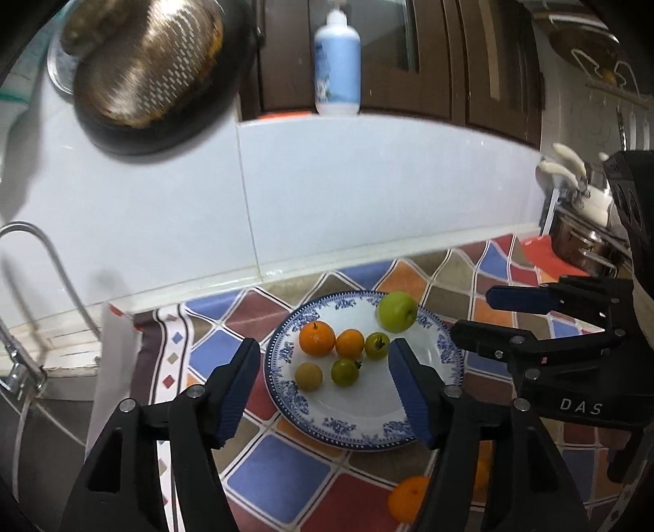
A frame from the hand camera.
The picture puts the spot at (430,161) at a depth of 322 mm.
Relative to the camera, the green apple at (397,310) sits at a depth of 277 mm.
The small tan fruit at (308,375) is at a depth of 230 mm.
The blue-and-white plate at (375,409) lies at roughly 214 mm from the camera.
